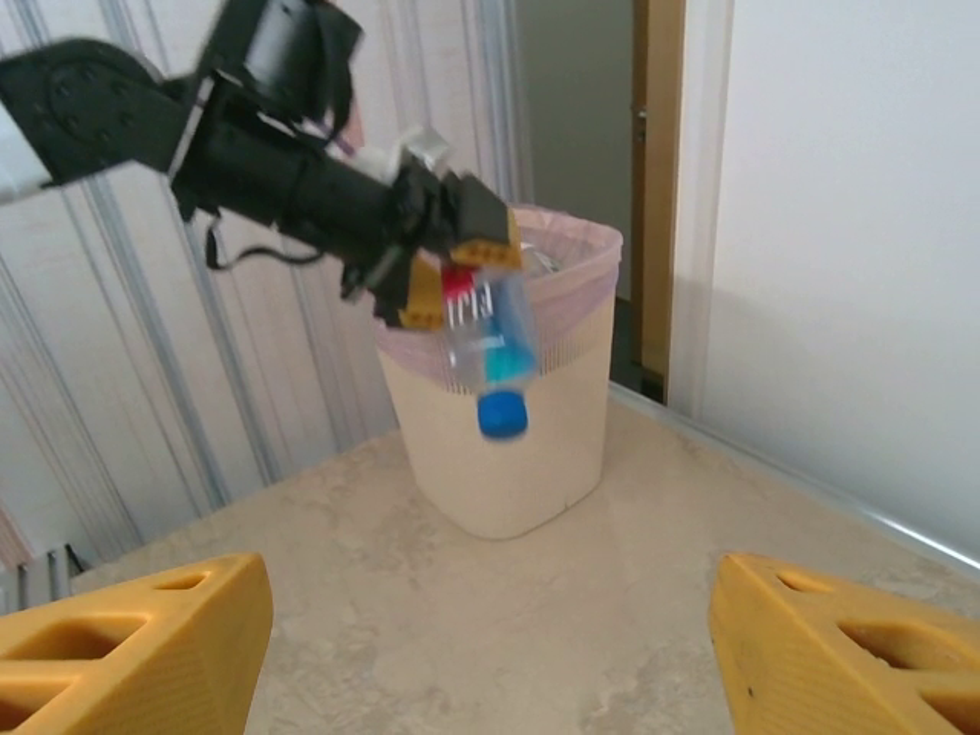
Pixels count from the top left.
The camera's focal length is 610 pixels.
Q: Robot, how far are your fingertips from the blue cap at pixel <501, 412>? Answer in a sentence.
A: I'd put it at 27.0 cm.
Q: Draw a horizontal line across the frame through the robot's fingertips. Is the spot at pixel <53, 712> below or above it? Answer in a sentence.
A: In the frame, the spot at pixel <53, 712> is below the robot's fingertips.
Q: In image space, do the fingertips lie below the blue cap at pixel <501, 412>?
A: Yes.
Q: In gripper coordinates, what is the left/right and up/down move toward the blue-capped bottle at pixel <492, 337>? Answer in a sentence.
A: Move 0.1 cm to the left and 8.8 cm down.
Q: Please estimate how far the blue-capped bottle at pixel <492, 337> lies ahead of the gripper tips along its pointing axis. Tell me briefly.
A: 28.7 cm.
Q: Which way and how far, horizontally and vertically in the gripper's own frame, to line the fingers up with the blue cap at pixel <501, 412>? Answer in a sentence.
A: To center the blue cap at pixel <501, 412> on the tool axis, the gripper moves 0.5 cm to the right and 11.8 cm down.
